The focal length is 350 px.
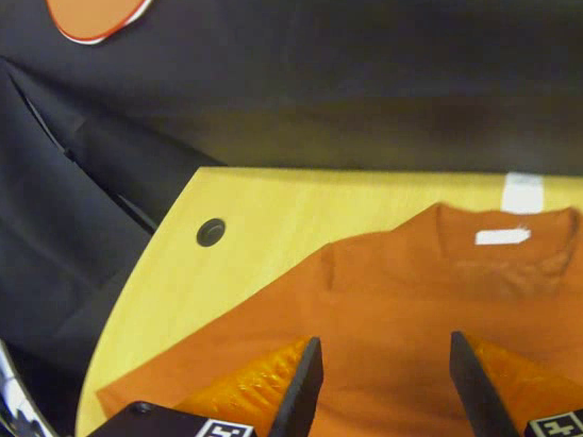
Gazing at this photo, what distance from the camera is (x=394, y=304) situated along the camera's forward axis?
0.313 metres

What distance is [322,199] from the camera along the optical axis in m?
0.480

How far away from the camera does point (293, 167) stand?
53.0 centimetres

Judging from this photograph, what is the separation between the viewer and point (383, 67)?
265 mm

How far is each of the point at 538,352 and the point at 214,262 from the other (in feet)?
1.387

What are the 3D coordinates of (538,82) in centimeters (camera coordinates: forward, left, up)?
(21.0, -20.0, 13.1)

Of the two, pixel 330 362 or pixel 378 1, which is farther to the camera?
pixel 330 362

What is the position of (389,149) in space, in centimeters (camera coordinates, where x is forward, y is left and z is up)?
(39.2, -11.6, 9.5)

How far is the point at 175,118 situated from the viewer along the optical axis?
0.452 m

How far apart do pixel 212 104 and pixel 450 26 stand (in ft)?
0.952

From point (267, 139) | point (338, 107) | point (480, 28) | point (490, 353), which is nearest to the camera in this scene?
point (490, 353)

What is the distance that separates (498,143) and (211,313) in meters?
0.421

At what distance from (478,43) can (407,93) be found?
90 millimetres

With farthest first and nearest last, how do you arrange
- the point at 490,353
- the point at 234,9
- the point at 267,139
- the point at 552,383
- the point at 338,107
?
the point at 267,139 → the point at 338,107 → the point at 234,9 → the point at 490,353 → the point at 552,383

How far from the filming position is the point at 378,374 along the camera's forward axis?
268 mm

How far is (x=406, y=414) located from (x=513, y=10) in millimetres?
379

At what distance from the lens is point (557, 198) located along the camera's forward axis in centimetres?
31.9

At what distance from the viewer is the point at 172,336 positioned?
0.439 metres

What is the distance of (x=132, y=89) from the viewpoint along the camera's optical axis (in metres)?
0.413

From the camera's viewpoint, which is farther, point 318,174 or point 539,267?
point 318,174

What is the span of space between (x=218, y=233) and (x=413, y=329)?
33.9cm

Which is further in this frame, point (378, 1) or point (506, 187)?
point (506, 187)

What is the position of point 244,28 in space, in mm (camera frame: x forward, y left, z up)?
(274, 56, 196)
